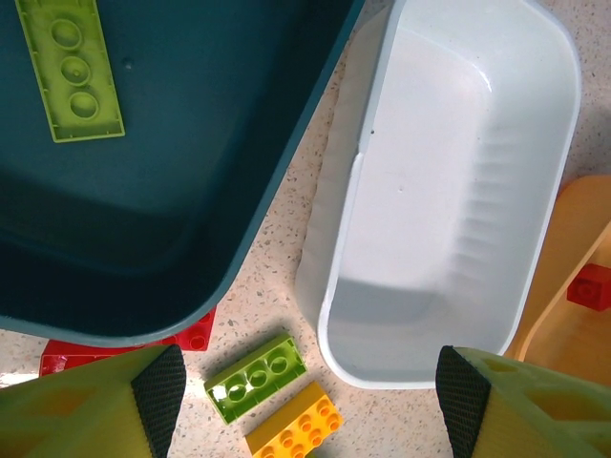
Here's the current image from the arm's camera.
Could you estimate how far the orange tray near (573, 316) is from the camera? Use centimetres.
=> The camera is 39.7 centimetres from the orange tray near (573, 316).
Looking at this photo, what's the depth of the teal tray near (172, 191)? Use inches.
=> Maybe 8.4 inches.
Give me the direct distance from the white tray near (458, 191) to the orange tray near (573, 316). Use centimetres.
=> Around 22.7 centimetres, point to point.
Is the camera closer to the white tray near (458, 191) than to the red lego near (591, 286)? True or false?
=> True.
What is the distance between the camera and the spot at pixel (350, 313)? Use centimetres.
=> I'd say 28.2 centimetres.
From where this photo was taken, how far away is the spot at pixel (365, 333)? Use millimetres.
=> Somewhere near 291 millimetres.
